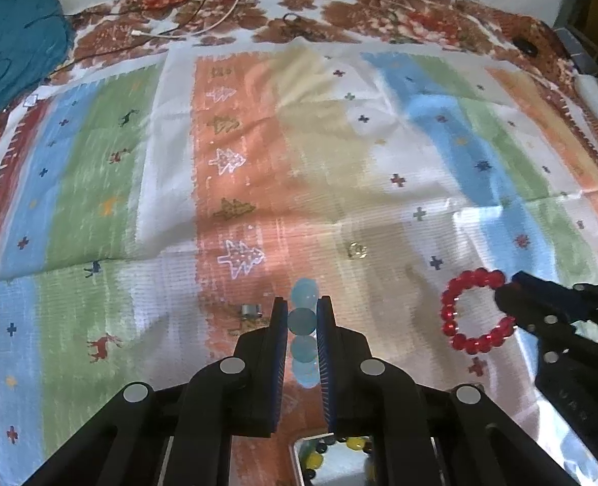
Input: Depth estimate for the striped cloth seen at (346,150), please. Roughly is fine.
Output: Somewhere near 37 cm.
Input: please estimate depth for point (554,296)
Roughly is fine.
Output: Close to 13 cm.
Input: Give me the depth of the metal jewelry box seen at (337,471). Roughly is fine.
Output: Close to 20 cm.
Input: what depth is point (269,267) at
Roughly is fine.
Output: The depth is 29 cm.
